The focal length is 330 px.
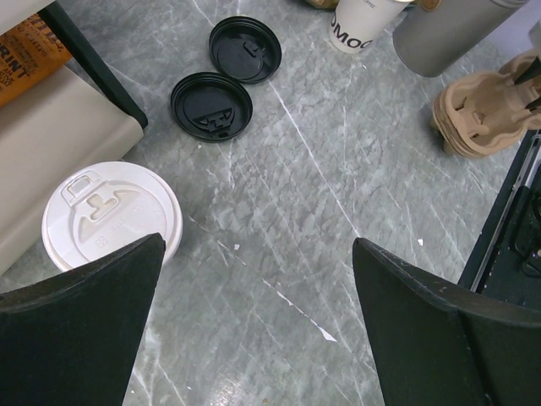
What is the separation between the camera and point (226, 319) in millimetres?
337

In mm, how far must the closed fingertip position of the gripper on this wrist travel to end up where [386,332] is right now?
66

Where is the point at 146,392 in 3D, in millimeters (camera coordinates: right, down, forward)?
(-112, 172, 300)

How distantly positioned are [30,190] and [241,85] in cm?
24.6

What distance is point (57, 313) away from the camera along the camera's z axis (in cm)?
7.7

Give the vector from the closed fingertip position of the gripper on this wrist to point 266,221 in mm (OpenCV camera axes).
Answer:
(3, 1, 228)

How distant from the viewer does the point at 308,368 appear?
348mm

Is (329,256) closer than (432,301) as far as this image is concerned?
No

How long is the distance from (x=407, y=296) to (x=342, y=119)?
38.8cm

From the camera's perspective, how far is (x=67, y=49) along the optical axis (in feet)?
0.974

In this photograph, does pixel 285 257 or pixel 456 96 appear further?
pixel 456 96

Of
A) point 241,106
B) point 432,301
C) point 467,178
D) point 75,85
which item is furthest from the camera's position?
point 467,178

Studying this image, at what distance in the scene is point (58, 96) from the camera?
32.1 cm

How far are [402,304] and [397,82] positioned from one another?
481 mm

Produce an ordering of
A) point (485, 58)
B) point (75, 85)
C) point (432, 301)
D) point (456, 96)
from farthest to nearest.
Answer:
point (485, 58) → point (456, 96) → point (75, 85) → point (432, 301)

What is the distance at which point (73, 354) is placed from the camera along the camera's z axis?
0.275 ft

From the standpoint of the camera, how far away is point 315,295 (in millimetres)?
371

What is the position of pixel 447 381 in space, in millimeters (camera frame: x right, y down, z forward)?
(39, 39, 72)

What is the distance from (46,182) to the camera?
299 mm

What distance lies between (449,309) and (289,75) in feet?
1.369

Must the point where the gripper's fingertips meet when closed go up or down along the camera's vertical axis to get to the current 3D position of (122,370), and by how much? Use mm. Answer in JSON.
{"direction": "down", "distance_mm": 38}

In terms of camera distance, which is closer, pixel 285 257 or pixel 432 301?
pixel 432 301

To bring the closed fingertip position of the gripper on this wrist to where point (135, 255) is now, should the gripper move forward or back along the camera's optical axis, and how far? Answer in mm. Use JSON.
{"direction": "back", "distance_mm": 28}

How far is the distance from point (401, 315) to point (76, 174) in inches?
8.43

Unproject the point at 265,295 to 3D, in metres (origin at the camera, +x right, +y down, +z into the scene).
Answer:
(-0.004, 0.097, 0.355)

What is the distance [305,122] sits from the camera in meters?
0.428

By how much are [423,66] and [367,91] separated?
0.109 metres
